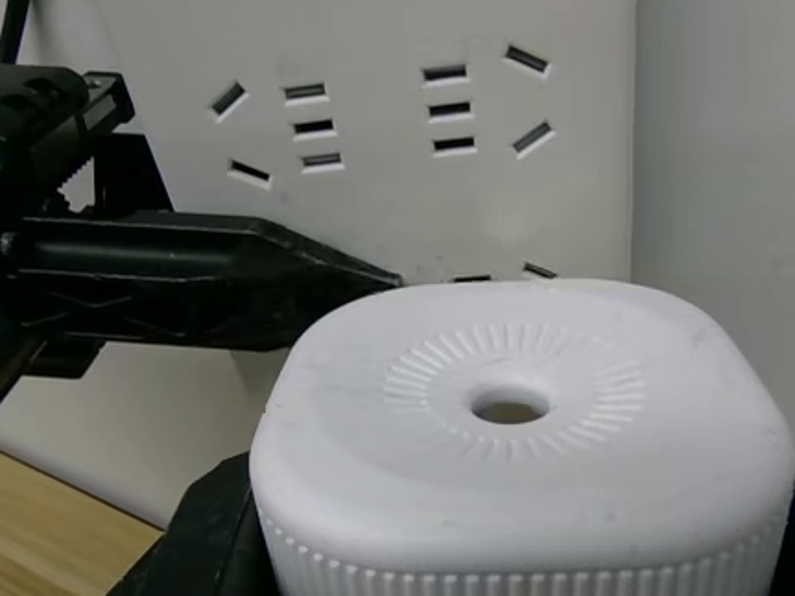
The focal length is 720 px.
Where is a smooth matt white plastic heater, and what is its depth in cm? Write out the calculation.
Pixel: (522, 484)
Edges: (270, 547), (777, 547)
Size in the image = 777 - 270 = 507 px
Real size ≈ 4.9 cm
Distance from the camera = focal length * real size / size in the image = 720 * 4.9 / 507 = 7.0 cm
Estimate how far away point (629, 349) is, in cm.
9.0
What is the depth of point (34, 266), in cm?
12.4
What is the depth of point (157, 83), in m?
0.124
